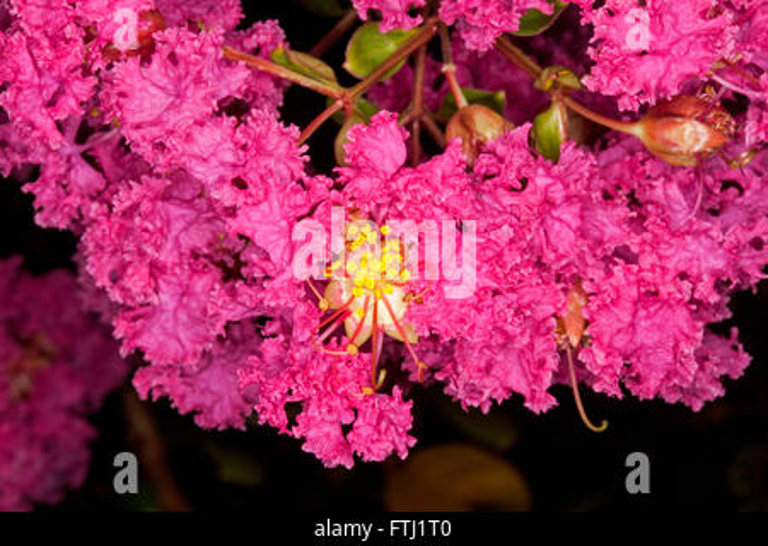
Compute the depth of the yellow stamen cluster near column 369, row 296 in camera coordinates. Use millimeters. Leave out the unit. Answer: 148
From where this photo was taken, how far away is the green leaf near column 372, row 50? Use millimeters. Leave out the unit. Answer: 165
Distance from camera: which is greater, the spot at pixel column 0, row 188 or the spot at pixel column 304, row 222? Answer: spot at pixel column 0, row 188
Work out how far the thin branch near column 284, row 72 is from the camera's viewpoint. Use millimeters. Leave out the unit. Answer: 154
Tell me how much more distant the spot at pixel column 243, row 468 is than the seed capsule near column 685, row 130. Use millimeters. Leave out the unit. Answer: 84
